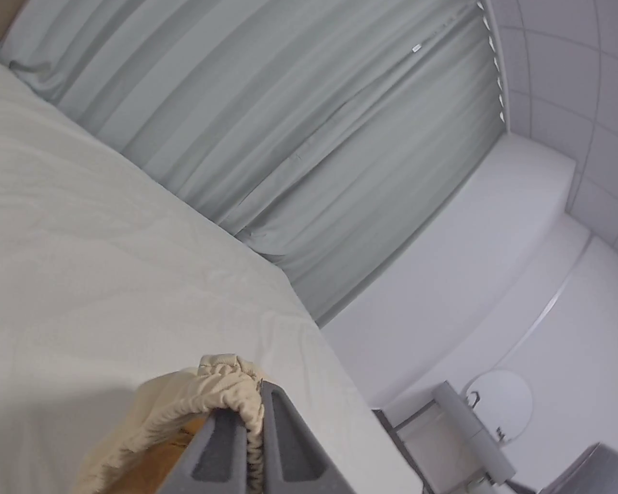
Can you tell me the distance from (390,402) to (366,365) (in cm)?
41.1

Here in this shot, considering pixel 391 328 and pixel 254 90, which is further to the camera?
pixel 391 328

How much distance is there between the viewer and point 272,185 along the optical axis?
1287mm

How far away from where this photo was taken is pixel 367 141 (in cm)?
144.1

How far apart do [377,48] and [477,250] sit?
173.0cm

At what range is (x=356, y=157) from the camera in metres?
1.47

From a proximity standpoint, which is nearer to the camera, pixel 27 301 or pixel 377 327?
pixel 27 301

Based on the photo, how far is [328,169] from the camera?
1426 mm

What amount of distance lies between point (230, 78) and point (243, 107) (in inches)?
5.71

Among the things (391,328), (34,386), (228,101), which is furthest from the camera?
(391,328)

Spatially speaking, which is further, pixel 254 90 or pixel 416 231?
pixel 416 231

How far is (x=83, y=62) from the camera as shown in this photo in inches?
22.58

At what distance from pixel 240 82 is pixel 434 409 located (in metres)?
2.75

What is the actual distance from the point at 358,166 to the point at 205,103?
94.4 cm

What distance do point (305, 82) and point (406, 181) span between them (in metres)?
1.03

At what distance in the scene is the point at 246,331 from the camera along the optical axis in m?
0.65

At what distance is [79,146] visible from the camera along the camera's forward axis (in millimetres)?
560

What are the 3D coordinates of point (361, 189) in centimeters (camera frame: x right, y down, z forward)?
(34.1, -36.7, 161.0)

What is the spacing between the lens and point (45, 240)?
0.860 ft

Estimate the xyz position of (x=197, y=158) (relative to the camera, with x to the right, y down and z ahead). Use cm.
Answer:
(-50.5, -42.0, 104.8)

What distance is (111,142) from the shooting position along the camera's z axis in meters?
0.80

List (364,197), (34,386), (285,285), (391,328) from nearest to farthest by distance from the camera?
1. (34,386)
2. (285,285)
3. (364,197)
4. (391,328)

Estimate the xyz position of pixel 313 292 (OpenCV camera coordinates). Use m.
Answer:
(0.041, 0.355, 1.951)
